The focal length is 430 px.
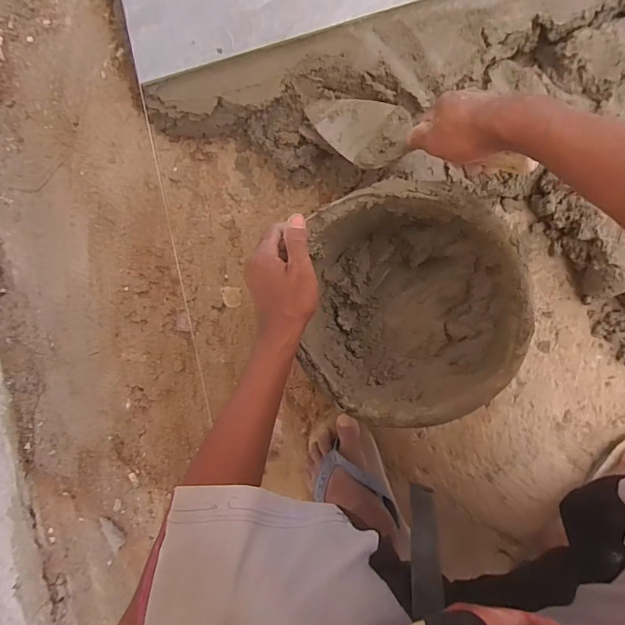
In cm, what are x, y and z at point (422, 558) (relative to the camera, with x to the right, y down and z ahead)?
(8.8, 19.7, 34.6)

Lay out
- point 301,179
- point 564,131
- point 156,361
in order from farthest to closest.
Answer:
point 156,361
point 301,179
point 564,131

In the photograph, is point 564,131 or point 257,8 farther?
point 257,8

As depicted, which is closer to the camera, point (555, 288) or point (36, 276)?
point (555, 288)

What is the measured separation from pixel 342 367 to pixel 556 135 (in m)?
0.309

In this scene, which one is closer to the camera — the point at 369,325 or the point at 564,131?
the point at 564,131

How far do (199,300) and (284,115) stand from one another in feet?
0.953

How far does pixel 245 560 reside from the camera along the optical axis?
0.225 metres

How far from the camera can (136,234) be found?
65.8cm

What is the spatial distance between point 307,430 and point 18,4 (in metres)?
0.776

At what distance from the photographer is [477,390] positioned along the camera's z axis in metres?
0.442

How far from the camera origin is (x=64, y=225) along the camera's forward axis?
2.189 feet

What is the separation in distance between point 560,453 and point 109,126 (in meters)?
0.808

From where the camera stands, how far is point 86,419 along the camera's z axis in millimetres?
698

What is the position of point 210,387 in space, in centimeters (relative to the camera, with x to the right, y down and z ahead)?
(-15.6, 11.4, 65.8)

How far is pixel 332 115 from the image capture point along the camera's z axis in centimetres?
55.9

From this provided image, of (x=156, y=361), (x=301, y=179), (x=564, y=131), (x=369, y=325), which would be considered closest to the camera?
(x=564, y=131)

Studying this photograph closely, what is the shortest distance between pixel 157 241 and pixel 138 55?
0.248m

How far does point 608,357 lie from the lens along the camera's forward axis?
0.575m

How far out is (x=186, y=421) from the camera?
0.677m

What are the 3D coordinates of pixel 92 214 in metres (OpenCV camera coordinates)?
(-0.338, -0.150, 0.663)

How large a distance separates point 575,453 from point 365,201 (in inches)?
18.02

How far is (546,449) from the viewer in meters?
0.599
